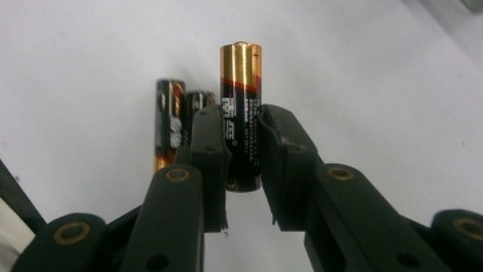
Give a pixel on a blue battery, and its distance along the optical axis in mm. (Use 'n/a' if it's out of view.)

n/a

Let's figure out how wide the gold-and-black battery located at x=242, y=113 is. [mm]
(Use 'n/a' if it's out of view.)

12 millimetres.

